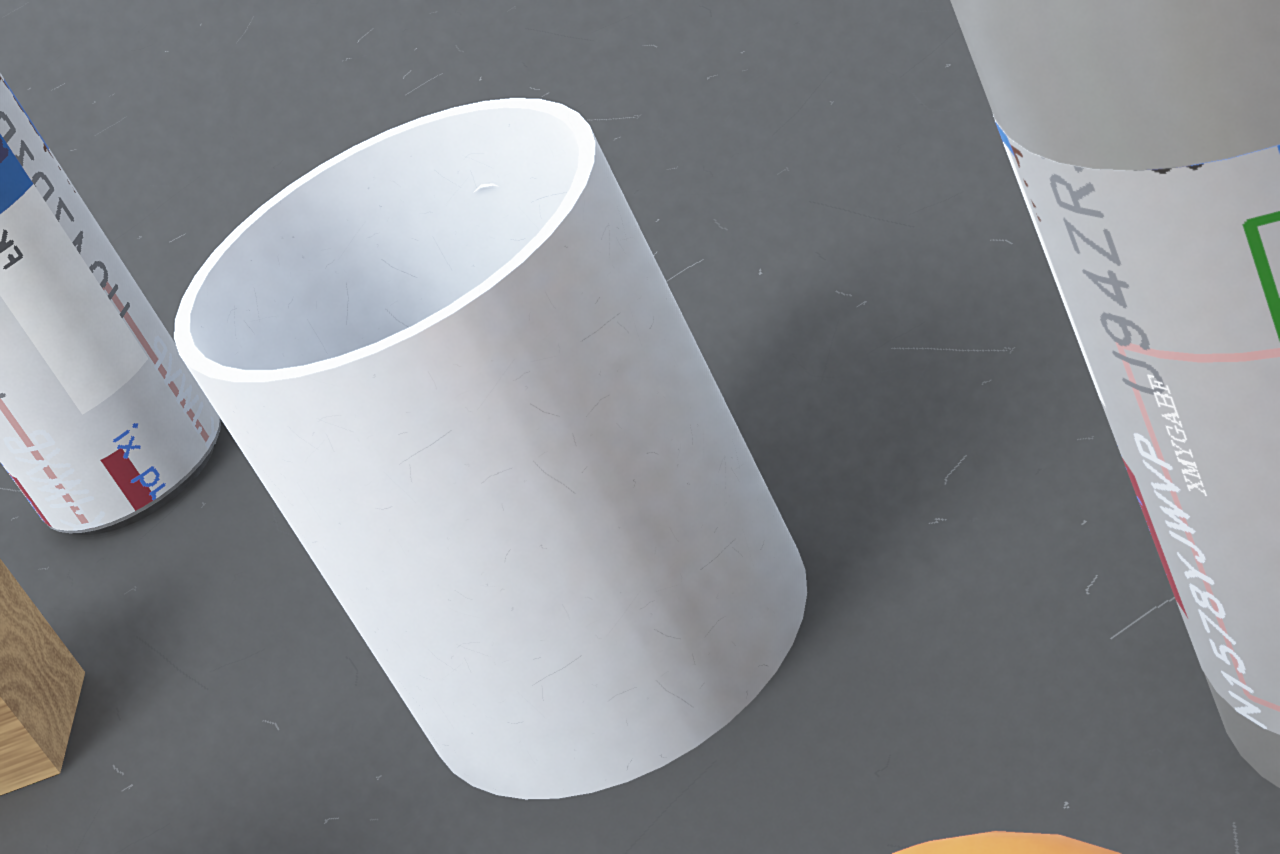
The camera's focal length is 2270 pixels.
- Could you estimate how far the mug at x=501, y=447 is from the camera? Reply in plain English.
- Estimated at 380 millimetres.
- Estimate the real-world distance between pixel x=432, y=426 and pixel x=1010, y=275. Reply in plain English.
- Approximately 174 millimetres.
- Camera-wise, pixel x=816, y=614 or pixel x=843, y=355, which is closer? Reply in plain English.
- Pixel x=816, y=614, I think.
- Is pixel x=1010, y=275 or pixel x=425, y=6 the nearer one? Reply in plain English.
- Pixel x=1010, y=275.
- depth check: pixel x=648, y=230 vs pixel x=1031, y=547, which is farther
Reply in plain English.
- I'd go with pixel x=648, y=230.
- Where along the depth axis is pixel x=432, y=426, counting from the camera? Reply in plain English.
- That's 376 millimetres.
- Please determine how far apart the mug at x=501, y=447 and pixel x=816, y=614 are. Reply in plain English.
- Estimated: 87 millimetres.
